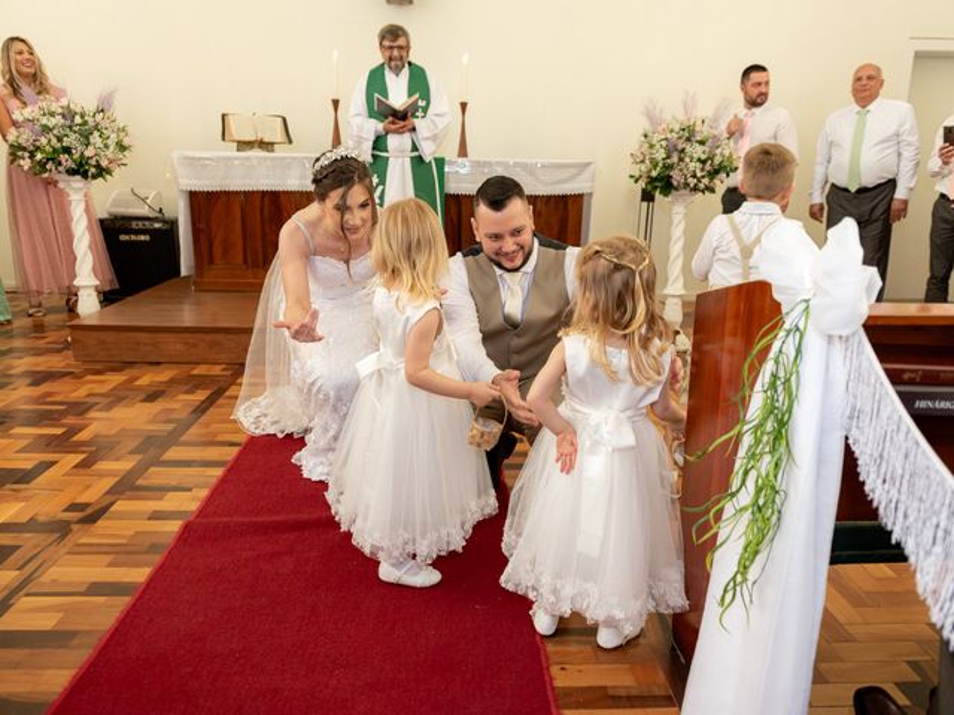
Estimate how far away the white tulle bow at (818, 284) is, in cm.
135.6
